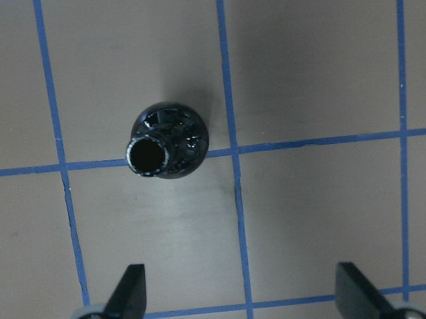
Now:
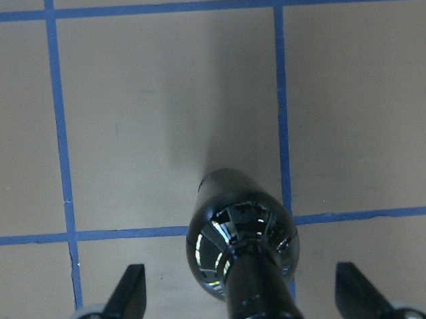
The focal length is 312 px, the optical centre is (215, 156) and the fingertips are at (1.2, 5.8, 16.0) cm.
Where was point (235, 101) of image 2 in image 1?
[186, 53]
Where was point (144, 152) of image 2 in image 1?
[116, 97]
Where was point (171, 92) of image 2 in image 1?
[135, 47]
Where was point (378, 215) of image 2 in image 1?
[307, 143]
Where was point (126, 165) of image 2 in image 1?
[102, 108]
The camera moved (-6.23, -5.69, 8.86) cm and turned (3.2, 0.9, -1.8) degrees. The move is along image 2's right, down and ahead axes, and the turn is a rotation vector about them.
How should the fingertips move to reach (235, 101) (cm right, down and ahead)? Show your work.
Match in image 1: (186, 53)
Lens distortion: small
Corrected for the turn = (186, 53) rotated by (-3.2, -0.9, 1.8) degrees = (185, 71)
Parallax in x = 185 - 235 = -50 px
Pixels from centre = 185 - 215 = -30 px
Depth = (focal length * move right - pixels from centre * move ahead) / parallax = (312 * (-6.23) - (-30) * 8.86) / (-50) = (-1943.76 - (-265.8)) / (-50) = -1677.96 / (-50) = 33.6 cm
Right of the camera = (x - centre x) * depth / focal length = (235 - 215) * 33.6 / 312 = 2.2 cm
Down from the camera = (y - centre y) * depth / focal length = (101 - 156) * 33.6 / 312 = -5.9 cm
From the fingertips = (right, down, depth) - fingertips = (2.2, -5.9, 33.6) - (1.2, 5.8, 16.0) = (1.0, -11.7, 17.6) cm
Would the fingertips close on that exact spot? no
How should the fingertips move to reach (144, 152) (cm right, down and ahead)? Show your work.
Match in image 1: (116, 97)
Lens distortion: small
Corrected for the turn = (116, 97) rotated by (-3.2, -0.9, 1.8) degrees = (113, 111)
Parallax in y = 111 - 152 = -41 px
Pixels from centre = 111 - 156 = -45 px
Depth = (focal length * move down - pixels from centre * move ahead) / parallax = (312 * (-5.69) - (-45) * 8.86) / (-41) = (-1775.28 - (-398.7)) / (-41) = -1376.58 / (-41) = 33.6 cm
Right of the camera = (x - centre x) * depth / focal length = (144 - 215) * 33.6 / 312 = -7.6 cm
Down from the camera = (y - centre y) * depth / focal length = (152 - 156) * 33.6 / 312 = -0.4 cm
From the fingertips = (right, down, depth) - fingertips = (-7.6, -0.4, 33.6) - (1.2, 5.8, 16.0) = (-8.8, -6.2, 17.6) cm
Would the fingertips close on that exact spot? no
